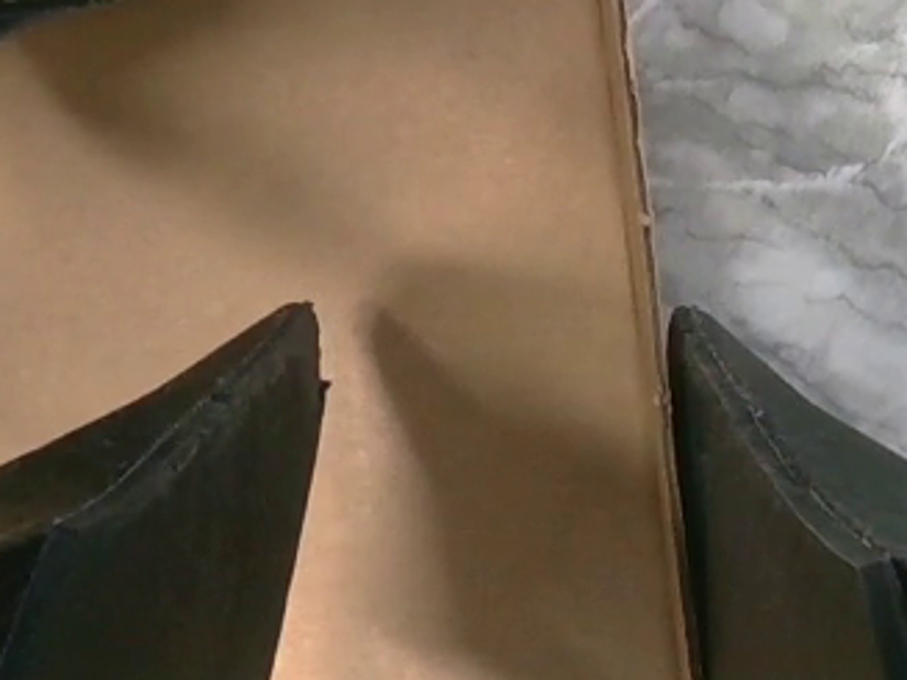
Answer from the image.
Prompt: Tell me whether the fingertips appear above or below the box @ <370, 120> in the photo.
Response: Below

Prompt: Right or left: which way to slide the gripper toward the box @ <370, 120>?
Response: left

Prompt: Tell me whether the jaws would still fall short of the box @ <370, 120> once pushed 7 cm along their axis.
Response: Nope

